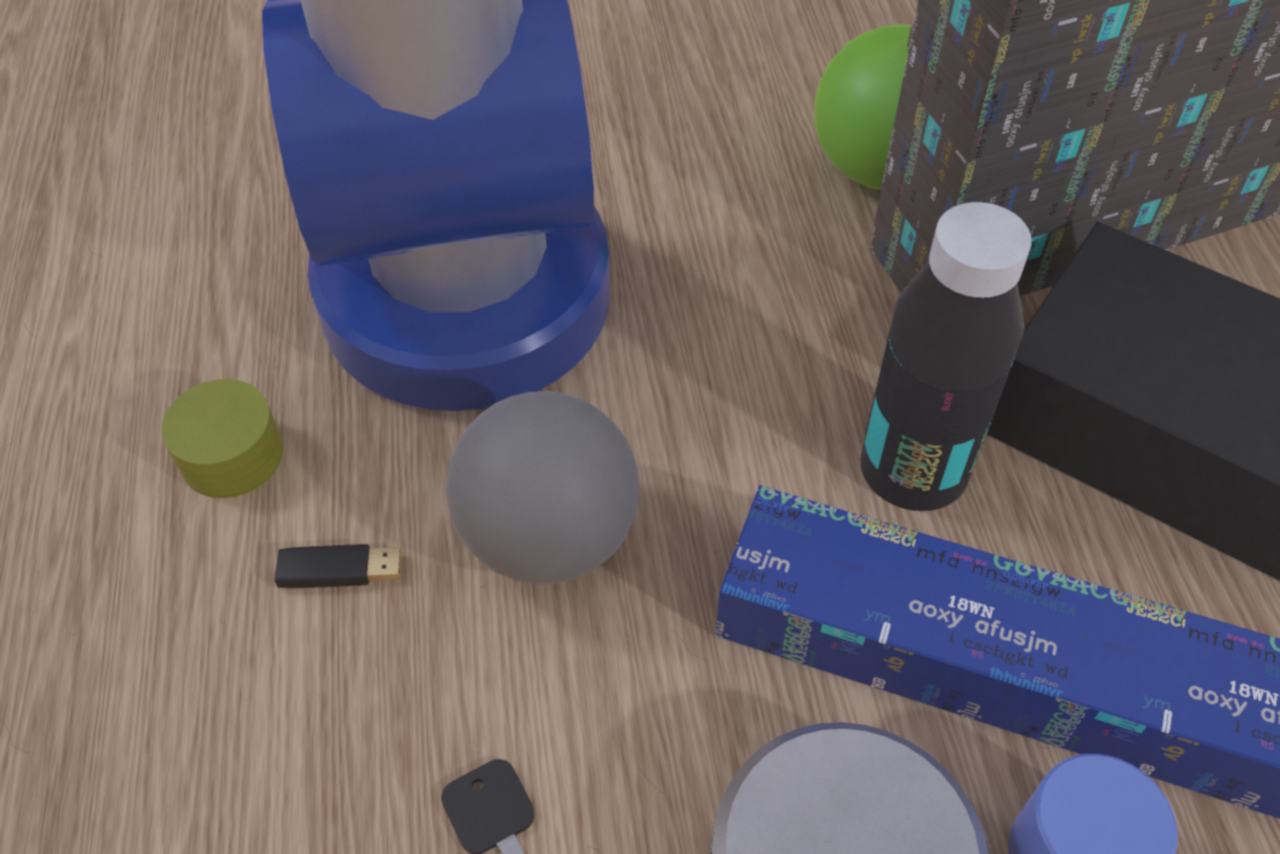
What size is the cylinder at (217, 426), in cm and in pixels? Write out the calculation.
True size ~ 4.8 cm
Edges: (196, 385), (250, 491)
Apparent size = sqrt((250 - 196)**2 + (491 - 385)**2) = 119 px
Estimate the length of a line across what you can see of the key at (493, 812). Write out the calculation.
True size ~ 2.7 cm
Edges: (455, 832), (528, 796)
Apparent size = sqrt((528 - 455)**2 + (832 - 796)**2) = 81 px
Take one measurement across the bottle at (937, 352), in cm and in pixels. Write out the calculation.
True size ~ 4.3 cm
Edges: (888, 335), (1006, 377)
Apparent size = sqrt((1006 - 888)**2 + (377 - 335)**2) = 125 px
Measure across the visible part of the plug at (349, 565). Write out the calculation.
True size ~ 4.7 cm
Edges: (276, 568), (401, 563)
Apparent size = sqrt((401 - 276)**2 + (568 - 563)**2) = 125 px
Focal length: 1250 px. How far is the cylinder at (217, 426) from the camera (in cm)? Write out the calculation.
Distance = focal length * true size / apparent size = 1250 * 4.8 / 119 = 50.4 cm
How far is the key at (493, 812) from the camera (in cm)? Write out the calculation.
Distance = focal length * true size / apparent size = 1250 * 2.7 / 81 = 41.7 cm
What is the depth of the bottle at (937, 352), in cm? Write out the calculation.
Distance = focal length * true size / apparent size = 1250 * 4.3 / 125 = 43.0 cm
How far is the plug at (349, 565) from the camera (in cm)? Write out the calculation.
Distance = focal length * true size / apparent size = 1250 * 4.7 / 125 = 47.0 cm
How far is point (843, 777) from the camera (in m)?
0.40
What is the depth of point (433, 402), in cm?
51.7
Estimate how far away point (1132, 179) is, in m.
0.52
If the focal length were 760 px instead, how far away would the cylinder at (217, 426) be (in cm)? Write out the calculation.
Distance = focal length * true size / apparent size = 760 * 4.8 / 119 = 30.7 cm
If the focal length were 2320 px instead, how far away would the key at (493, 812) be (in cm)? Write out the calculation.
Distance = focal length * true size / apparent size = 2320 * 2.7 / 81 = 77.3 cm
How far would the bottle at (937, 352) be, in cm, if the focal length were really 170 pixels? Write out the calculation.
Distance = focal length * true size / apparent size = 170 * 4.3 / 125 = 5.8 cm
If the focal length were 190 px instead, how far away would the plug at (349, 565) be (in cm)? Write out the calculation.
Distance = focal length * true size / apparent size = 190 * 4.7 / 125 = 7.1 cm
